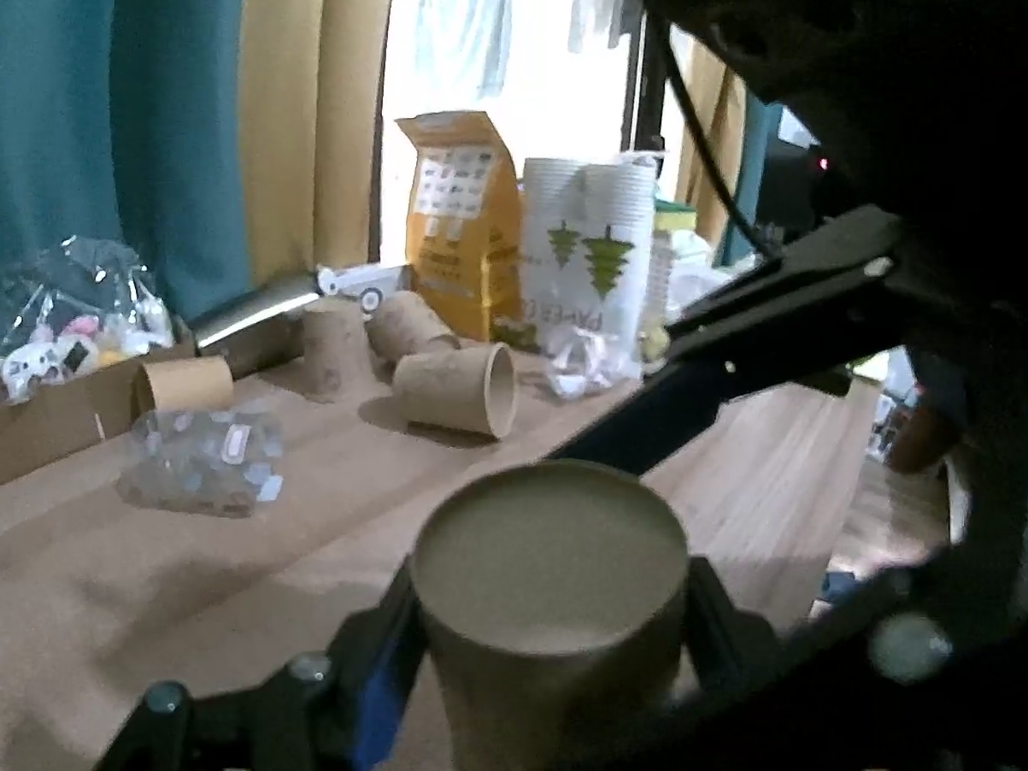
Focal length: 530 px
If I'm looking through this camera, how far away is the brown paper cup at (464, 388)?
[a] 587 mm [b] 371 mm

[b]

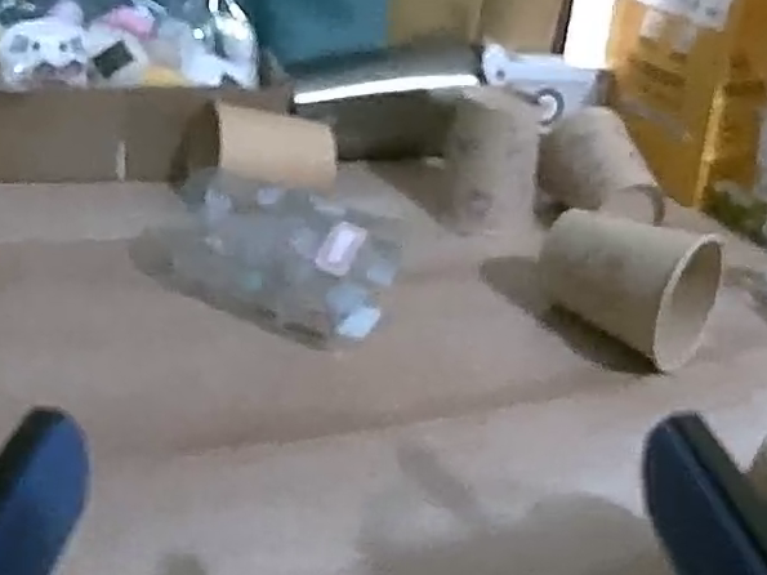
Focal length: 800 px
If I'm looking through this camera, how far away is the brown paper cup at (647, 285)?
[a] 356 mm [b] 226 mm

[a]

